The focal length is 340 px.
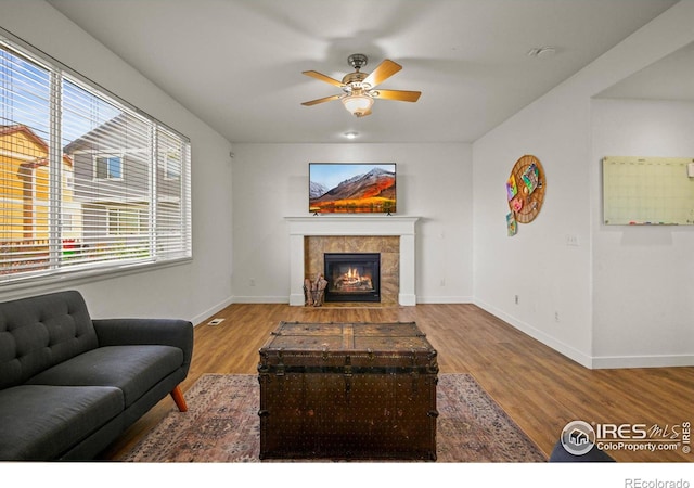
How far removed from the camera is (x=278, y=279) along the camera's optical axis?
5727mm

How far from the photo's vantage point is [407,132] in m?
5.05

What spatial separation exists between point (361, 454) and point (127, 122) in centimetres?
324

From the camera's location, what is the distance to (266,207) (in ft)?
18.7

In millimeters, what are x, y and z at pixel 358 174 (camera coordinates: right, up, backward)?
(186, 1140, -5590)

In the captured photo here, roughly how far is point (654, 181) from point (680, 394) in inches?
68.5

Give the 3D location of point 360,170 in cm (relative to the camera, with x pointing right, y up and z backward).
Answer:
(22, 119, -559)

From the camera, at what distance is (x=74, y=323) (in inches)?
79.4

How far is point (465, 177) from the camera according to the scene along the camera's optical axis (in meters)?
5.72

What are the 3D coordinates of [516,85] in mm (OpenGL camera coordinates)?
(1698, 1589, -3430)

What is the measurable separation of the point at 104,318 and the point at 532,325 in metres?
4.18

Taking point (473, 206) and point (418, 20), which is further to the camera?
point (473, 206)

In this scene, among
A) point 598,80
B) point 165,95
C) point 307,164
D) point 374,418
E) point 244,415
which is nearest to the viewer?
point 374,418

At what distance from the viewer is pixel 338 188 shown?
559 centimetres

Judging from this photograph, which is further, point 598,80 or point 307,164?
point 307,164

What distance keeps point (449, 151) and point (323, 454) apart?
5.10 m

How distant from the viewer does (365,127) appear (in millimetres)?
4777

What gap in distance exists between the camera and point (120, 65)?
2912mm

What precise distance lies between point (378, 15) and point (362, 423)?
254 cm

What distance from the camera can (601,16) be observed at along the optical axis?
2.32m

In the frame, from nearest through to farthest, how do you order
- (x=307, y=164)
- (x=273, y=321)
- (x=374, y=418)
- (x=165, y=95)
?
(x=374, y=418)
(x=165, y=95)
(x=273, y=321)
(x=307, y=164)

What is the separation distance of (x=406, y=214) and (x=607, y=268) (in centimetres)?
311

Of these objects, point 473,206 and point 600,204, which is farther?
point 473,206
